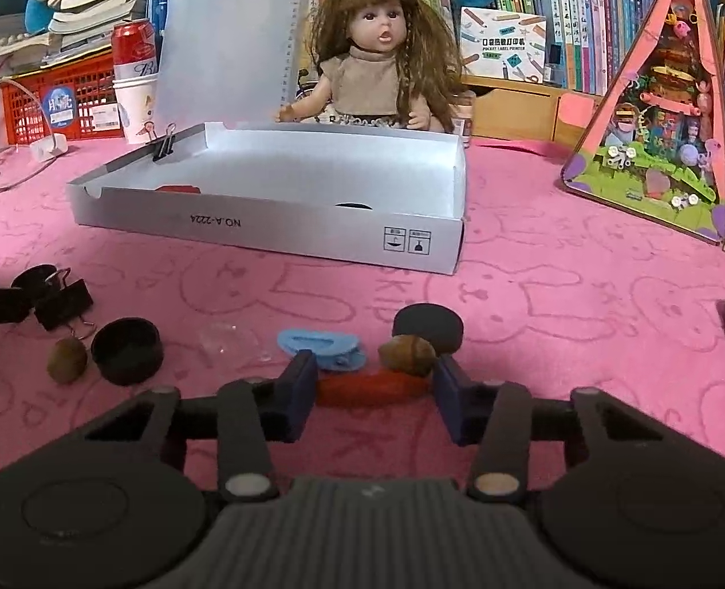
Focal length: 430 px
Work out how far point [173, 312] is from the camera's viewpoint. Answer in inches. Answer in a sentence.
Along the camera's viewing axis, point [173, 312] is 8.2 in out.
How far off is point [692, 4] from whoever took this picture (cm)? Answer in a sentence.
The camera is separated from point [692, 4] by 21.8 cm.
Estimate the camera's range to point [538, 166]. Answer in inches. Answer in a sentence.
Measured from the camera, point [538, 166] is 18.1 in away.
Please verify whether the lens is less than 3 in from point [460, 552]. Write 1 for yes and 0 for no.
1
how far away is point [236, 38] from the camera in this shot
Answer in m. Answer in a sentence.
Point [236, 38] appears at a camera distance of 0.474 m.
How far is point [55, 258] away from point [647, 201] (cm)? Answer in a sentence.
The distance separating point [55, 258] and point [647, 201] is roughly 50.4 cm.
